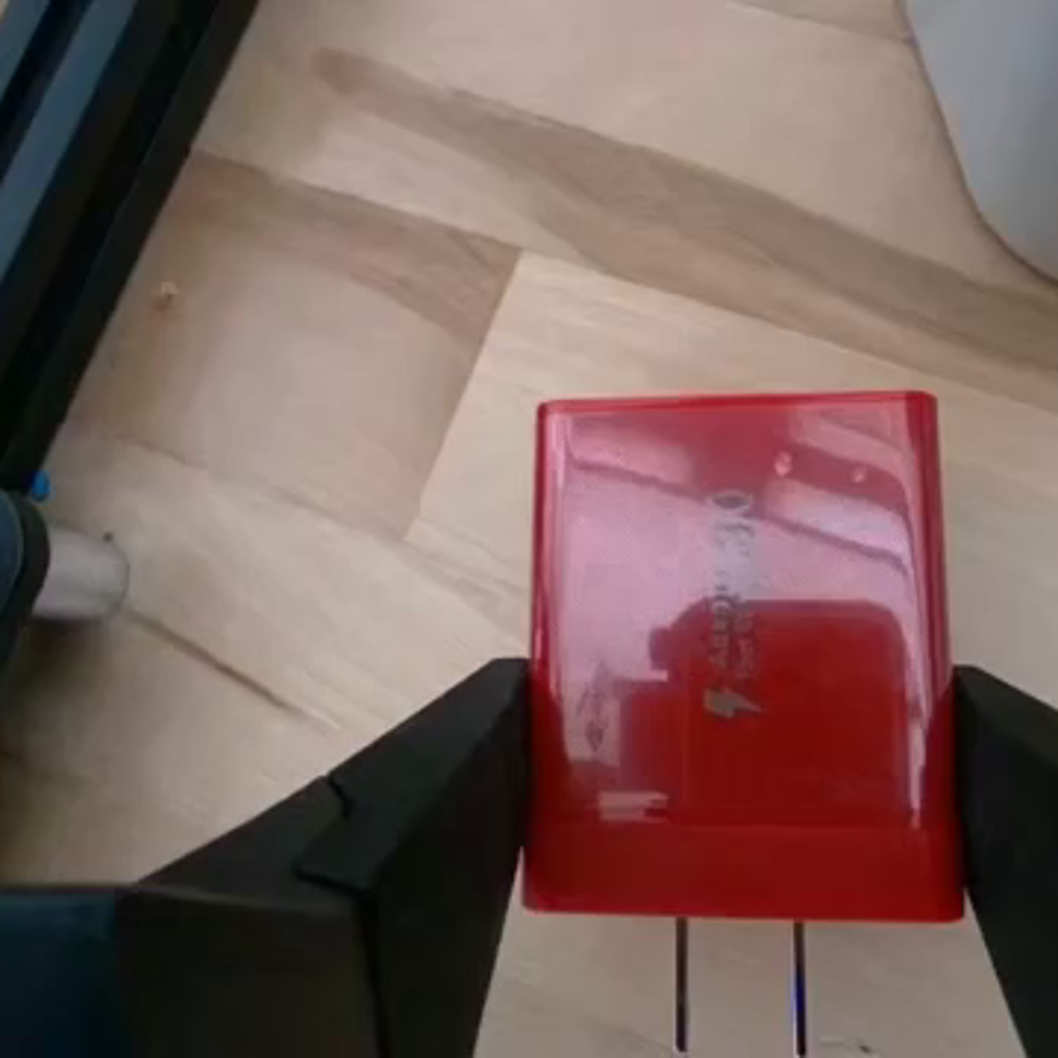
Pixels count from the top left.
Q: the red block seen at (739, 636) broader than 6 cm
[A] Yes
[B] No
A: [B] No
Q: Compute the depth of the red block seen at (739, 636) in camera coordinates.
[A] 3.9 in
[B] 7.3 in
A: [A] 3.9 in
